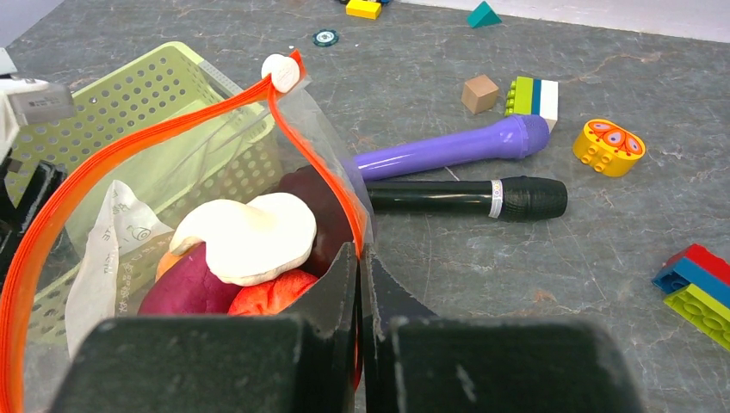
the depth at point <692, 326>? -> Its depth is about 12.6 inches.
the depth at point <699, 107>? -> Its depth is about 17.7 inches.
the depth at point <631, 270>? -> Its depth is about 13.7 inches.
